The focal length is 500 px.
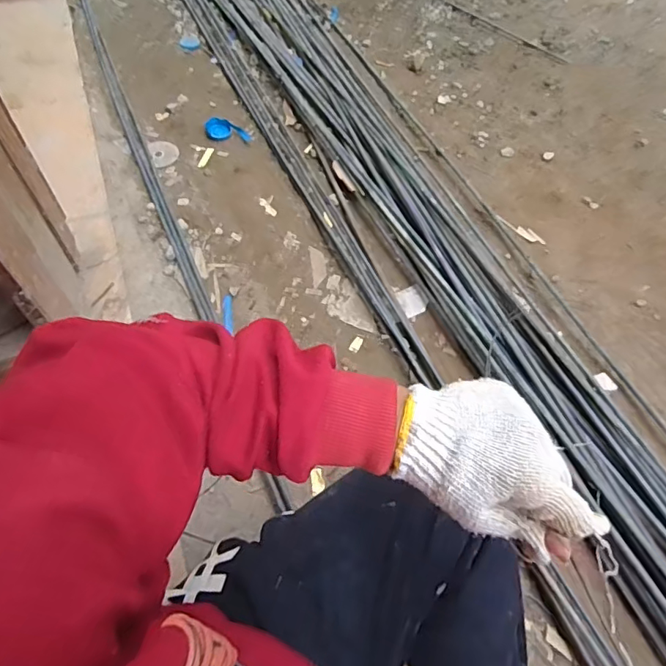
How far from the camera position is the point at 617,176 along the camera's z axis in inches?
43.57

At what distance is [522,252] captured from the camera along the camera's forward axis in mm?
967

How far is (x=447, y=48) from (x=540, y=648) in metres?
1.361

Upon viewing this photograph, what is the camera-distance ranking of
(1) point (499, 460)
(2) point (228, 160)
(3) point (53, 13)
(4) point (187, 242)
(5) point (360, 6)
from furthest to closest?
(5) point (360, 6) > (3) point (53, 13) > (2) point (228, 160) > (4) point (187, 242) > (1) point (499, 460)

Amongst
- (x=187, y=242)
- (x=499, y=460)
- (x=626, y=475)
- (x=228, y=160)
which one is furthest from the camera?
(x=228, y=160)

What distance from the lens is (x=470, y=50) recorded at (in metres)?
1.342

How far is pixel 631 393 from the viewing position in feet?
2.705

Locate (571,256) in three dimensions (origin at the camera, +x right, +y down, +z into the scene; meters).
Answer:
(0.469, -0.158, 0.984)

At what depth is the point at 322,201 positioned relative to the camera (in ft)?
3.258

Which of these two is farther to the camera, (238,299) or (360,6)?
(360,6)

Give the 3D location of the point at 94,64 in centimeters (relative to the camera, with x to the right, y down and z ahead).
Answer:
(-58.7, -66.4, 115.8)

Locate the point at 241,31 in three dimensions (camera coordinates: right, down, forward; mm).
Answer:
(-249, -826, 1275)

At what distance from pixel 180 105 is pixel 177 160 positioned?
18.2cm

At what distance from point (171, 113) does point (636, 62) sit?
1.270 metres

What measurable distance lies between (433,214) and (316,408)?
0.741 meters

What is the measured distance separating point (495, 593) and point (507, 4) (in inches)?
65.85

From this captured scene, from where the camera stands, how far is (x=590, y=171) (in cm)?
111.1

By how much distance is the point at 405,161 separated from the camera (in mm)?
1065

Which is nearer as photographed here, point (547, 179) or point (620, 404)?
point (620, 404)

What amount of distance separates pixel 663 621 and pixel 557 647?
0.405 ft

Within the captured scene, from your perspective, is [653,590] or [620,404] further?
[620,404]

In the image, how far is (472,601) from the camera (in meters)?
0.514

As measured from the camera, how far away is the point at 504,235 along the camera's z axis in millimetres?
991
